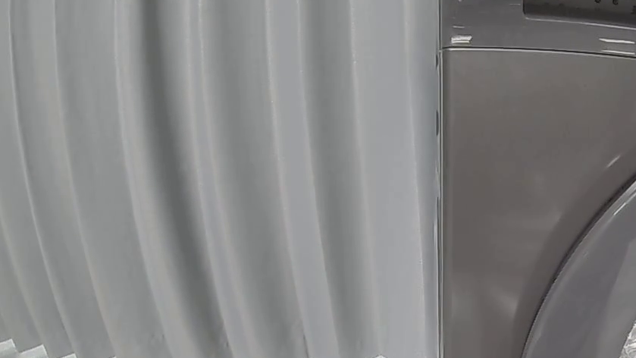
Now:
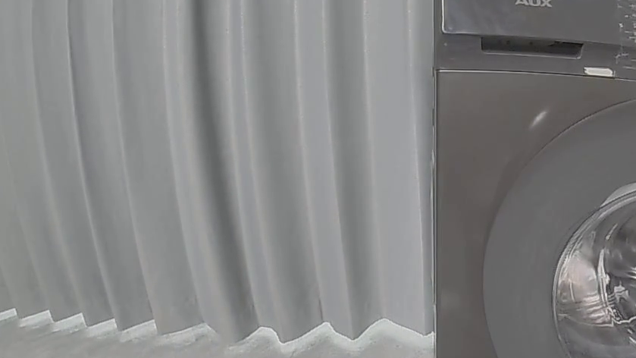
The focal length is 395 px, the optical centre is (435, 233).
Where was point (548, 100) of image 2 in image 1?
[626, 99]
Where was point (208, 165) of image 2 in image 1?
[166, 182]
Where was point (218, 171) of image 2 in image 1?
[178, 189]
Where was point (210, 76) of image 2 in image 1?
[165, 74]
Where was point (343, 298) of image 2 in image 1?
[330, 335]
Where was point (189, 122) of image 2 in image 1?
[140, 131]
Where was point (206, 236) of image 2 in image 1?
[167, 266]
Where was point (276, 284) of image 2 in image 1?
[250, 321]
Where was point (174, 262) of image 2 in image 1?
[137, 293]
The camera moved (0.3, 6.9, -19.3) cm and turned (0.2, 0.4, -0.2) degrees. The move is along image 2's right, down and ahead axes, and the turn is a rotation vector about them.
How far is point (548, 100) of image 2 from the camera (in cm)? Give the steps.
Same point in image 1: (626, 99)
Lens distortion: too large to triangulate
Estimated depth ≈ 44.6 cm
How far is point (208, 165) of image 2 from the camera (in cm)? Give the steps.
Same point in image 1: (166, 182)
Lens distortion: too large to triangulate
Estimated depth ≈ 94.4 cm
